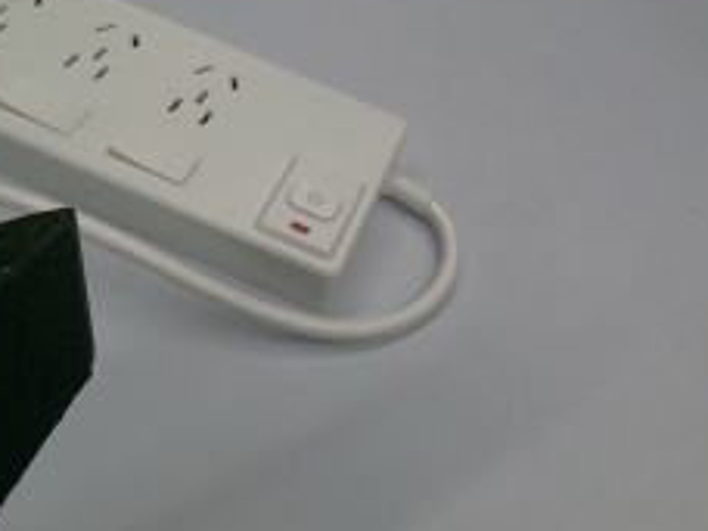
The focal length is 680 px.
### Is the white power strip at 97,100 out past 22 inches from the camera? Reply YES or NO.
NO

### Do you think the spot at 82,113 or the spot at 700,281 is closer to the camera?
the spot at 82,113

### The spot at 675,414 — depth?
9.8 inches

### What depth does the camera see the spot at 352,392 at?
9.0 inches

